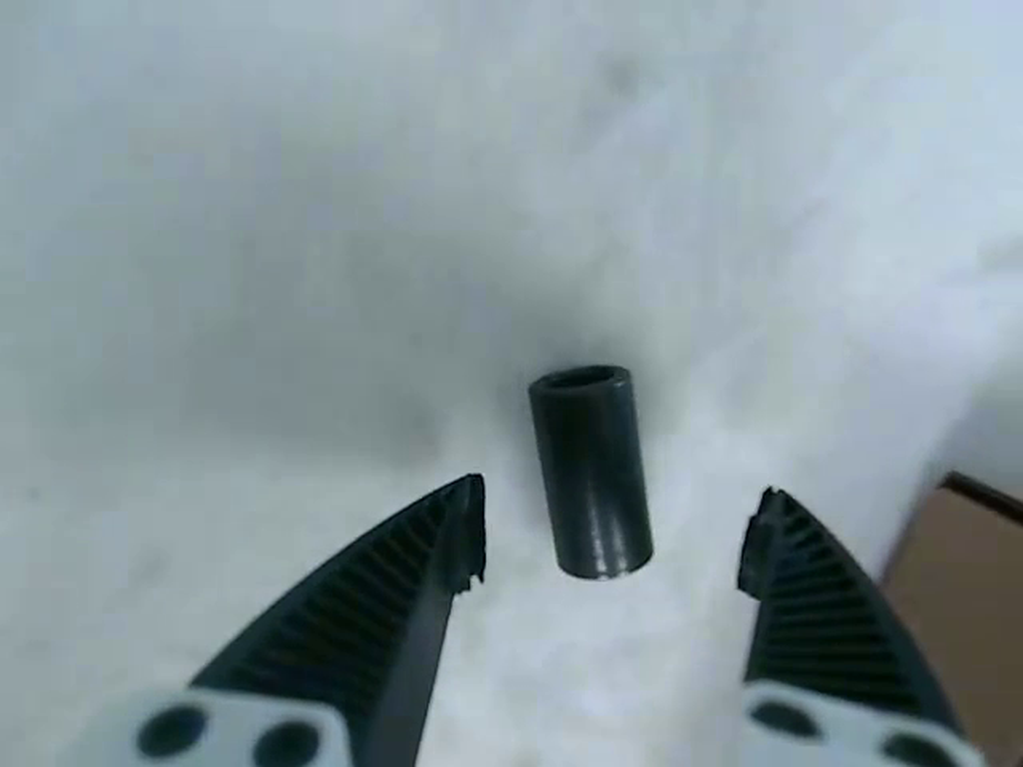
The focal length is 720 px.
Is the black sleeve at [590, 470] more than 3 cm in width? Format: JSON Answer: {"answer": false}
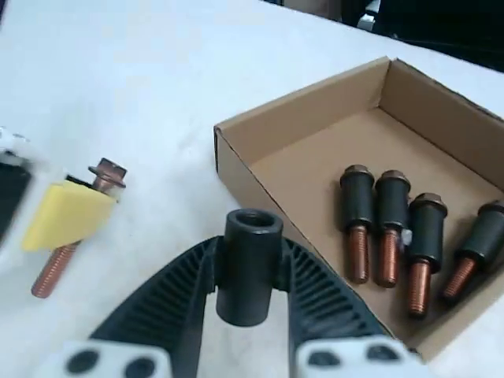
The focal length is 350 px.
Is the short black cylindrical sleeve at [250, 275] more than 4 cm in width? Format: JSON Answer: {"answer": false}
